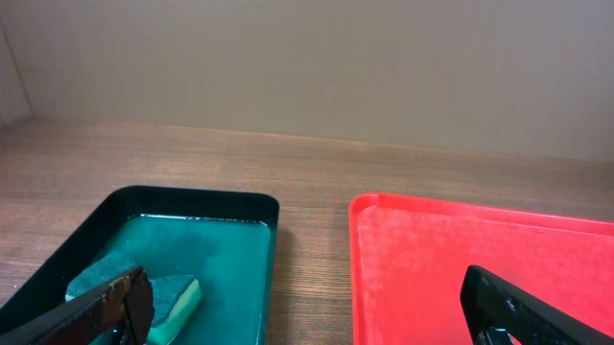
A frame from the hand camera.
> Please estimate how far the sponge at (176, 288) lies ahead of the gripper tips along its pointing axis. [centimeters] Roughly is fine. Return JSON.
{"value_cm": 11}
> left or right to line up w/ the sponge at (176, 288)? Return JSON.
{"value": "left"}
